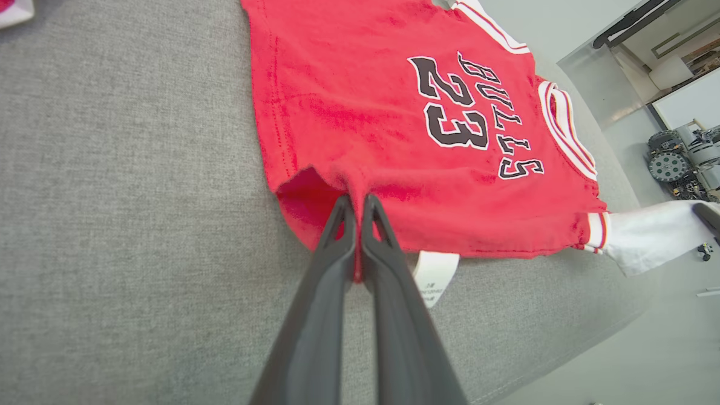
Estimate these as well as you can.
Q: How far is the spot at (45, 219) from me, looking through this camera? No need to be exact. Don't use digits.
A: Eleven centimetres.
Q: How far is the spot at (368, 81) from me, looking through this camera? No need to be exact. Don't use digits.
A: Twenty-three centimetres.
Q: How far is the spot at (103, 16) from me, looking through this camera? No need to be exact. Don't use digits.
A: Fourteen centimetres.
Q: How far is the spot at (164, 397) from me, looking through this camera? No need to be exact. Don't use digits.
A: Twelve centimetres.
Q: How far is the spot at (363, 95) from me, looking through this camera? No need to be exact. Don't use digits.
A: Twenty-two centimetres.
Q: How far is the spot at (234, 281) from me, looking through this camera? No need to be exact. Don't use digits.
A: Fourteen centimetres.
Q: distance camera the spot at (445, 26)
No need to be exact. Don't use digits.
A: Thirty-four centimetres.
